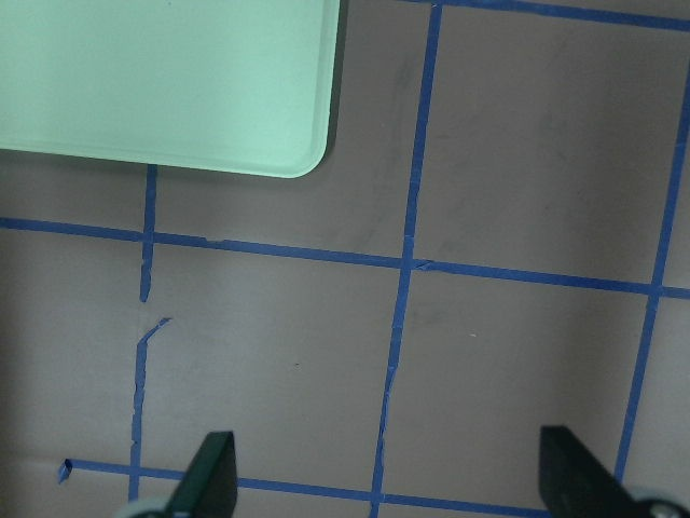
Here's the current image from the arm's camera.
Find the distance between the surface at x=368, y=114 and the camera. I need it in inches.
17.8 in
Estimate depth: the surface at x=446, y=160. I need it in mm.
458 mm
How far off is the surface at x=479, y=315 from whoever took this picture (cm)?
47.8 cm
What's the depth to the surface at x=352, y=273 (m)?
0.474 m
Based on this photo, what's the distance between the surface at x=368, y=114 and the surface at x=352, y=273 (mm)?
146 mm
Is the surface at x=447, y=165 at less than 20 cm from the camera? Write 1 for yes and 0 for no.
0
